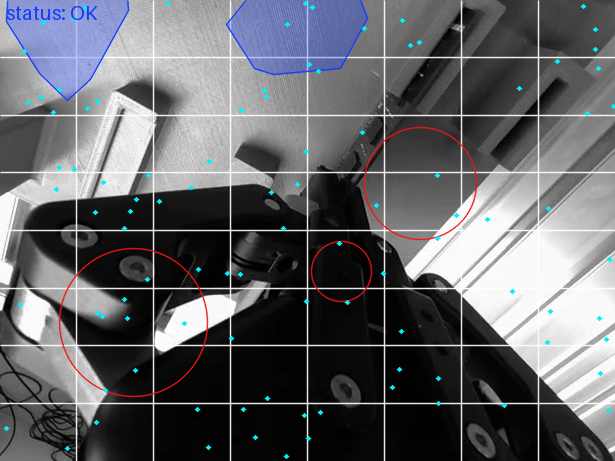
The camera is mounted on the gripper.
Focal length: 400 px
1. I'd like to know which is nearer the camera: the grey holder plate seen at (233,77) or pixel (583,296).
grey holder plate seen at (233,77)
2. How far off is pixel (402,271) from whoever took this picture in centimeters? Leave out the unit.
11.9
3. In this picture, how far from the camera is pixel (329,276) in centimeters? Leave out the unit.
9.0
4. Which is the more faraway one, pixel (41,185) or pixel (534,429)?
pixel (41,185)
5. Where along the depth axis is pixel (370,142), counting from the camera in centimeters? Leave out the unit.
14.1
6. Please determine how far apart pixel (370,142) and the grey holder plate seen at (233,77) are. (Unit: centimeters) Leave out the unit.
5.5
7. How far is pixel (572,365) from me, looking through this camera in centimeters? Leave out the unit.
21.9
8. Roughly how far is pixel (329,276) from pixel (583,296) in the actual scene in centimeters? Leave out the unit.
16.8
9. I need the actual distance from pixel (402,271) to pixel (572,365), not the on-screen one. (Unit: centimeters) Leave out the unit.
16.6
